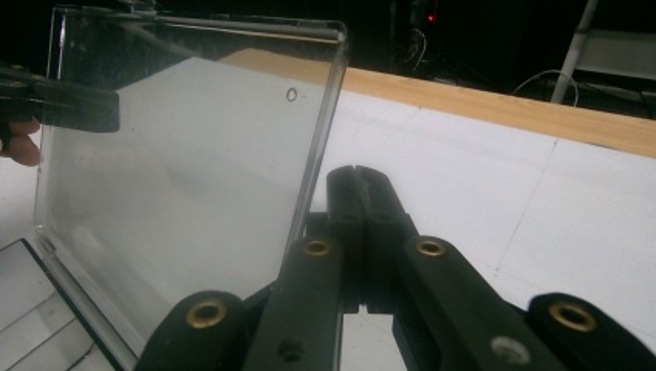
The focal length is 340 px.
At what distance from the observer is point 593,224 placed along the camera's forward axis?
0.665ft

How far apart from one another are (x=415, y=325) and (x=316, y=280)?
22 mm

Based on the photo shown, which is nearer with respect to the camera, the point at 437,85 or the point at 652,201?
the point at 652,201

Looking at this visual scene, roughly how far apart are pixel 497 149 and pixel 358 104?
14.5 centimetres

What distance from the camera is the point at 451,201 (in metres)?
0.23

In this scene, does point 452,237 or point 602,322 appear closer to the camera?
point 602,322

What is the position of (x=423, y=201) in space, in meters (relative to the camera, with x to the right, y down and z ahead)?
(0.066, 0.011, 0.234)

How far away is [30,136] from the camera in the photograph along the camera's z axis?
226 mm

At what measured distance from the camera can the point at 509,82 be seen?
1.38m

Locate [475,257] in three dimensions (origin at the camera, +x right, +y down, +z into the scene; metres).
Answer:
(0.086, 0.042, 0.194)

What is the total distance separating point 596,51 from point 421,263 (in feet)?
5.22

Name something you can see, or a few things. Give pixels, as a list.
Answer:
- lid (186, 178)

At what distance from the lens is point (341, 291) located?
6.1 centimetres

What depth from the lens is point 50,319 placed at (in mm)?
195

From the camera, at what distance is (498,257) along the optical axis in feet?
0.63

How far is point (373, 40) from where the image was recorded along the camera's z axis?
1.48m

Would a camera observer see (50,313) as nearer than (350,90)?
Yes
